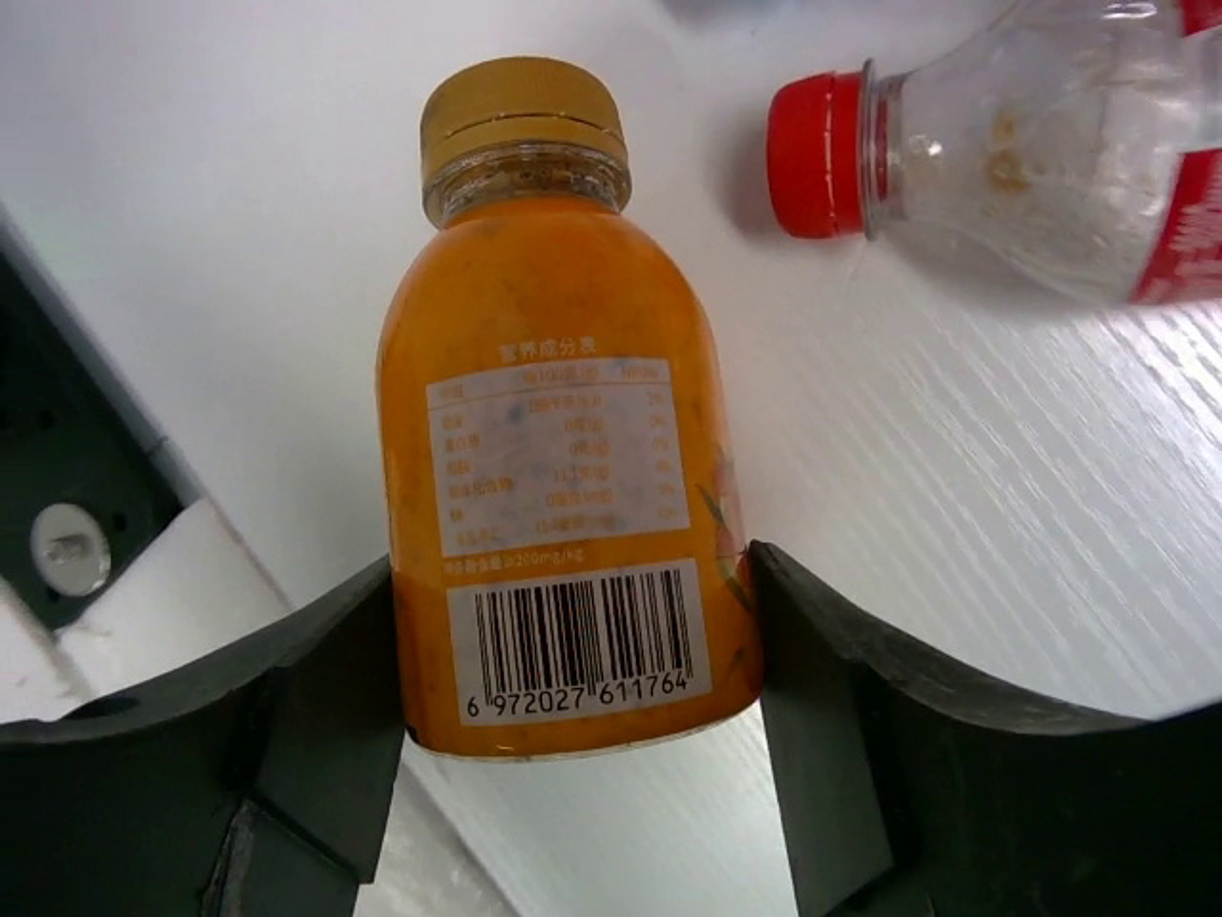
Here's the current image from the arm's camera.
In real life, the orange bottle at pixel (575, 602) is about 10.4 centimetres long.
For the orange bottle at pixel (575, 602), the width is 5.3 centimetres.
The camera's distance to the orange bottle at pixel (575, 602) comes out to 10.0 centimetres.
